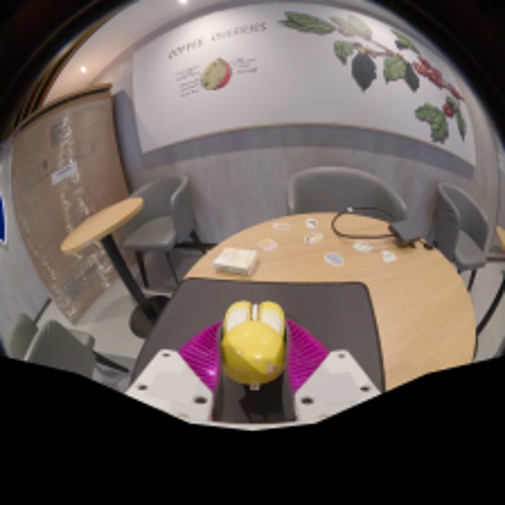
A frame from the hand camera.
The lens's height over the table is 21 cm.
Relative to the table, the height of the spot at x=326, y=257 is 0 cm.
